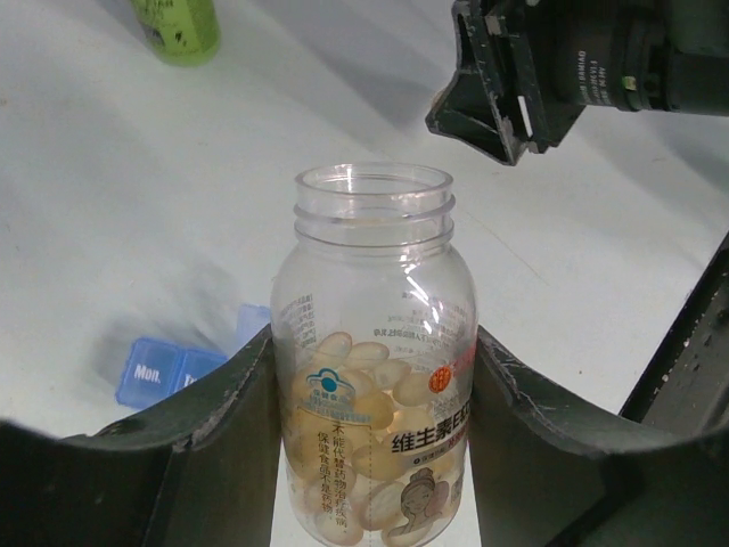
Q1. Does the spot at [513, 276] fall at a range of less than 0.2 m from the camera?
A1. no

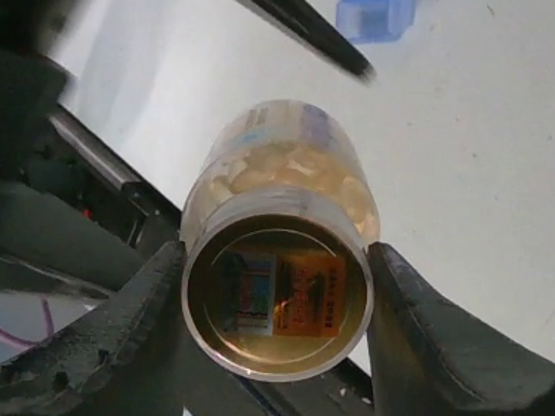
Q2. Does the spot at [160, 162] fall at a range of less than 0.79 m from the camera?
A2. yes

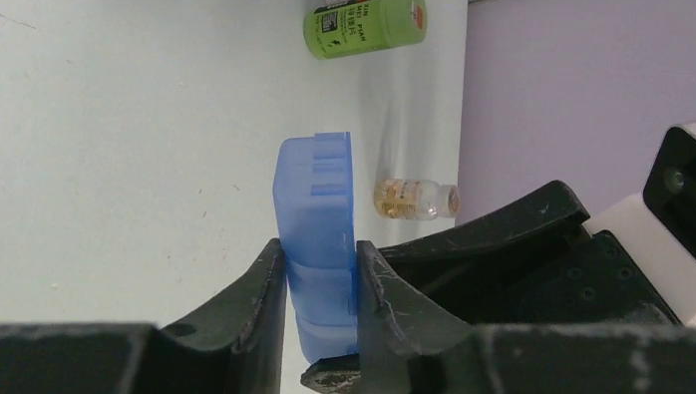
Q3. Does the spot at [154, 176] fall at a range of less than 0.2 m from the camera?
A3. no

